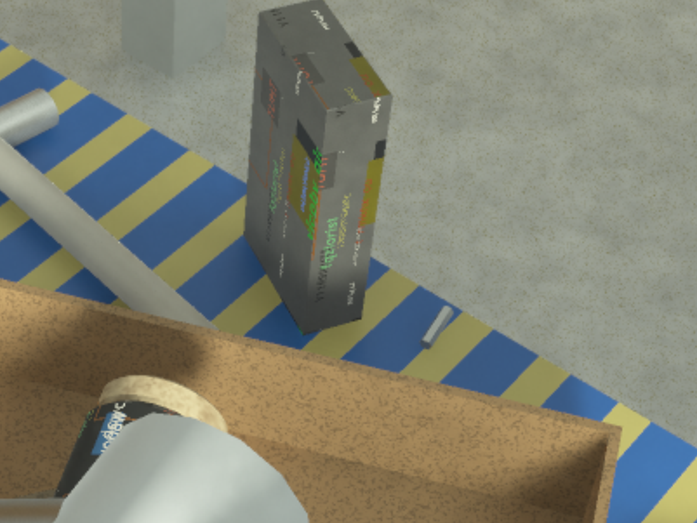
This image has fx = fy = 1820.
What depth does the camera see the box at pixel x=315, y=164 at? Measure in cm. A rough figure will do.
98 cm, roughly.
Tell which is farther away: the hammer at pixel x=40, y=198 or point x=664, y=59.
Point x=664, y=59 sits farther back.
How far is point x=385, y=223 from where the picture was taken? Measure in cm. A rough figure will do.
Around 219 cm.
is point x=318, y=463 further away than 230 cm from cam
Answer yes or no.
No
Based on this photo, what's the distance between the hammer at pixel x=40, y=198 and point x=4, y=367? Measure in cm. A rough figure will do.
Looks like 13 cm.
